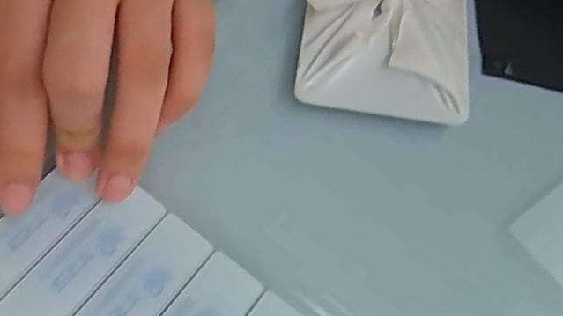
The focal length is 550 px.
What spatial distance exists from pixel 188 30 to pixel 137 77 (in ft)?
0.091

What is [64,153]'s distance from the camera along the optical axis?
0.627ft

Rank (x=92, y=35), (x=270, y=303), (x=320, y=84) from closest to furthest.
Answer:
(x=92, y=35), (x=270, y=303), (x=320, y=84)

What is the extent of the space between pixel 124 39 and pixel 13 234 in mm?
78

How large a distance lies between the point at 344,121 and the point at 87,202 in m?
0.102

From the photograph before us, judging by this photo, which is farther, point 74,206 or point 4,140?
point 74,206

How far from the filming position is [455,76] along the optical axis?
222 mm

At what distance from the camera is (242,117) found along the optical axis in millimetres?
229

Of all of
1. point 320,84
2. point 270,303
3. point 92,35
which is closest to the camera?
point 92,35

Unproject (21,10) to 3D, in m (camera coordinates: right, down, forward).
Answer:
(-0.081, -0.046, 0.168)

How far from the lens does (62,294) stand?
0.602 feet

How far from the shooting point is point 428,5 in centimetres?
23.6

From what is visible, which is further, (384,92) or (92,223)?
(384,92)

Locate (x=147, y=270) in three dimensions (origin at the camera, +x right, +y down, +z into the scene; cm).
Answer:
(-4.5, 3.8, 18.7)

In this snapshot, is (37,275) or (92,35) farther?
(37,275)

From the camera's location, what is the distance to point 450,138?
0.218 meters

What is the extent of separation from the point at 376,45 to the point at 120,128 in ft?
0.359

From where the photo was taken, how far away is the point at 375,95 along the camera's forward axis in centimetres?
22.0

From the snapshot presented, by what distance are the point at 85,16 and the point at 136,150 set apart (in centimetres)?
4.7

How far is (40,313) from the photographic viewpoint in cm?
18.0

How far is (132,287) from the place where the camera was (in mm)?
185

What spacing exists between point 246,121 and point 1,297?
10.9cm

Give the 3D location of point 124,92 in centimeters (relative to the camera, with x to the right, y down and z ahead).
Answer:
(-5.1, -2.1, 17.6)
